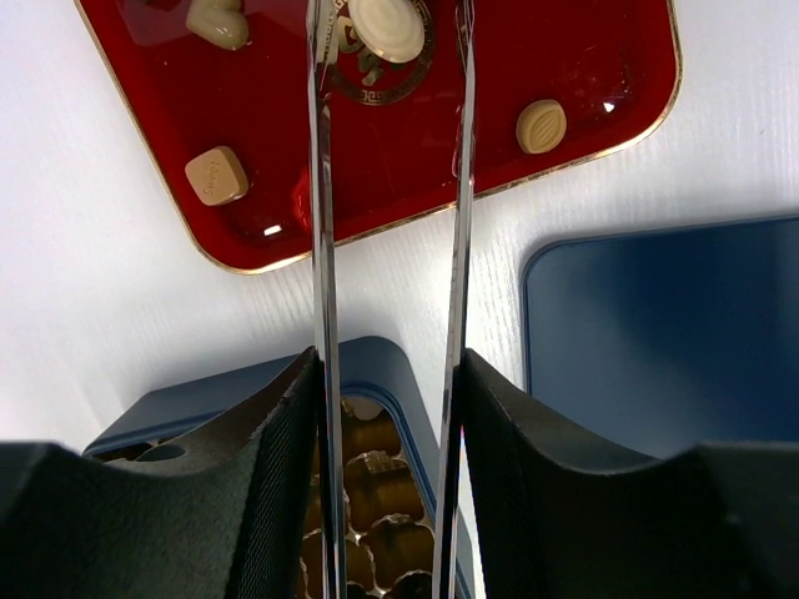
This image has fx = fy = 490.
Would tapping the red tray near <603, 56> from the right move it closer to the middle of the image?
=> Yes.
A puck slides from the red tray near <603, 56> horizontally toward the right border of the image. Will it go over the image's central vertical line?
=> No.
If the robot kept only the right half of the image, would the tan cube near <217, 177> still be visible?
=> No.
